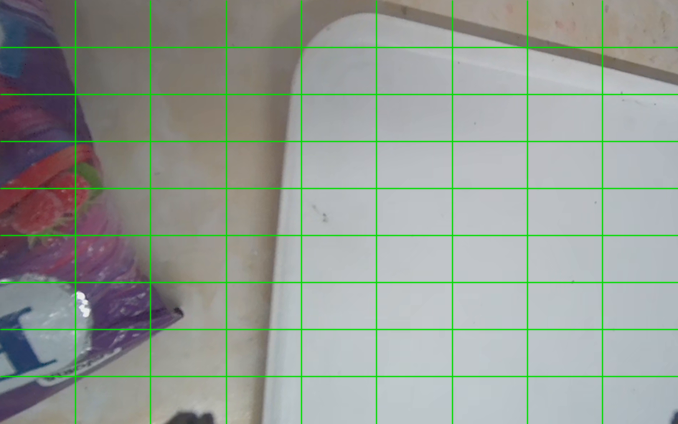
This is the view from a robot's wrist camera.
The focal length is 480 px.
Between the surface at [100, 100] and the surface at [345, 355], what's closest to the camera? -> surface at [100, 100]
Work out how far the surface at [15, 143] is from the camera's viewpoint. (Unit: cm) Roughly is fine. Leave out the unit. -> 16
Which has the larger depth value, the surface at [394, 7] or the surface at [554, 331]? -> surface at [554, 331]
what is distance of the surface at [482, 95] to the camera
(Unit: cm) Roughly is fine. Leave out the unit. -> 23
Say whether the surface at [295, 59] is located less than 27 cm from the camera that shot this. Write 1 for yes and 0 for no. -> 1
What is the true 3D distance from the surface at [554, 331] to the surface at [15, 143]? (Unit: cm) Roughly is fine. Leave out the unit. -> 25
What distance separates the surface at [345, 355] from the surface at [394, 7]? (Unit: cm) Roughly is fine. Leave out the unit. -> 15
